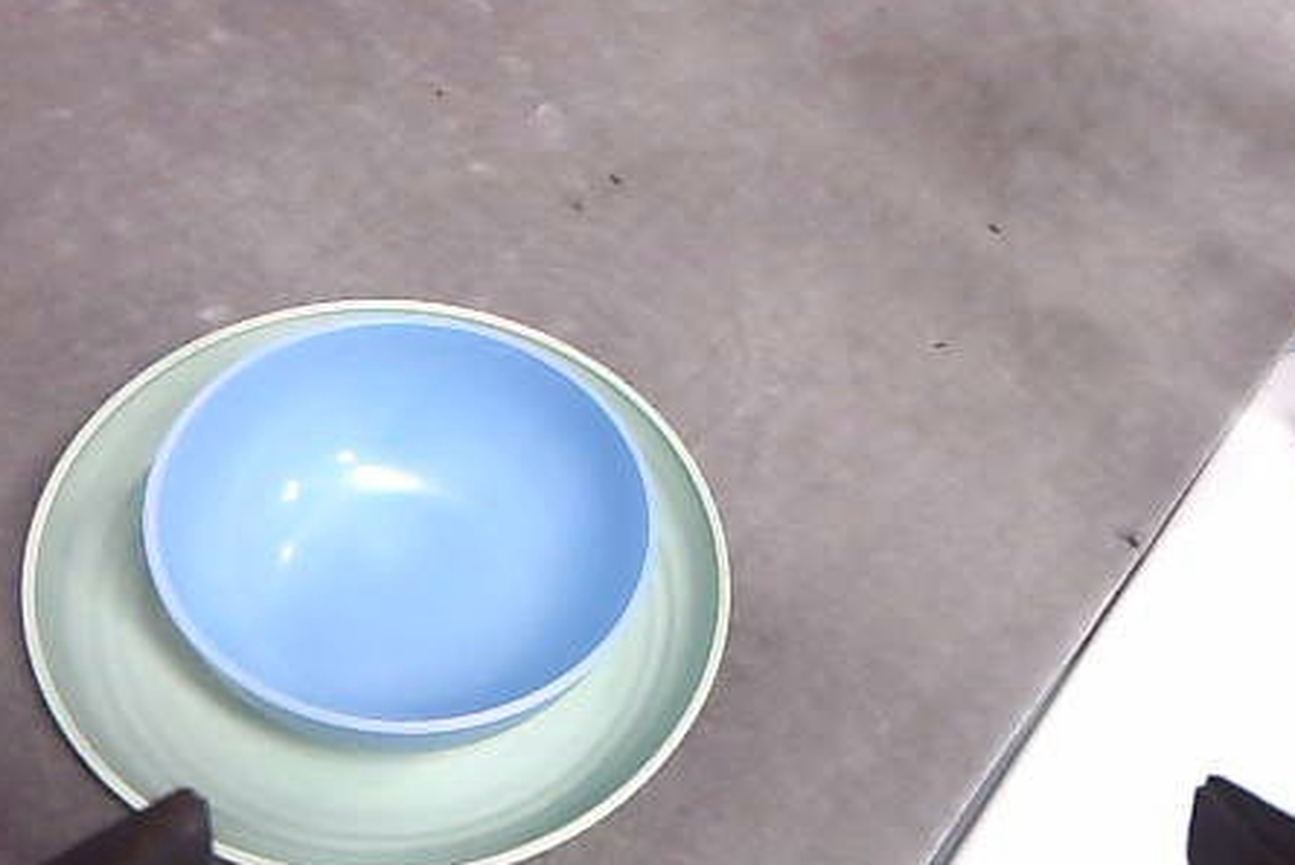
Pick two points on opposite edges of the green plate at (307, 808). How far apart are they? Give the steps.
Physical span ≈ 20.2 cm
Edge pixels: (24, 594), (728, 594)
Span in pixels = 728 − 24 = 704 px
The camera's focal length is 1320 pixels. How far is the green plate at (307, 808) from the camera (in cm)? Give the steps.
Depth = focal length × physical span / span in pixels = 1320 × 20.2 / 704 = 37.9 cm
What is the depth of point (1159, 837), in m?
0.418
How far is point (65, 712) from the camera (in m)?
0.353
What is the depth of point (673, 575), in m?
0.421
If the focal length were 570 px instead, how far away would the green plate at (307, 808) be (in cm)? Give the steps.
Depth = focal length × physical span / span in pixels = 570 × 20.2 / 704 = 16.4 cm
